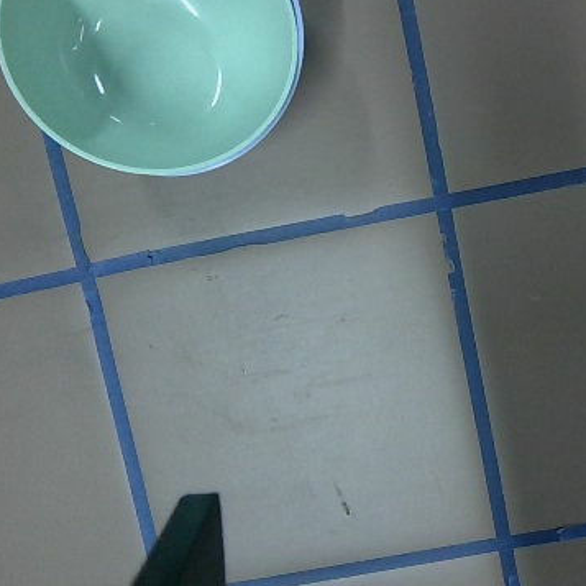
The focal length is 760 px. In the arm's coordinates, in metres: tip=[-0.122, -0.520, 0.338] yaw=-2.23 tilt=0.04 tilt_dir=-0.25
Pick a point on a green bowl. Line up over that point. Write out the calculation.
Green bowl: pixel (146, 22)
Going straight down, the gripper lands at: (422, 283)
Error right in the picture ≈ -0.166 m
Error up in the picture ≈ 0.169 m
Picture right, in the arm's axes = (cos(yaw), sin(yaw)) = (cos(-2.23), sin(-2.23)) = (-0.612, -0.790)
Picture up, in the arm's axes = (-sin(yaw), cos(yaw)) = (0.790, -0.612)
Move = error right * picture right + error up * picture up = -0.166 * (-0.612, -0.790) + 0.169 * (0.790, -0.612) = (0.235, 0.028) m
Goal = tip + move = (-0.122, -0.520) + (0.235, 0.028) = (0.113, -0.492) m
Length of the move = sqrt(0.235^2 + 0.028^2) = 0.237 m
Lined up to begin with (within 0.02 m)? 0.237 >= 0.02, so no
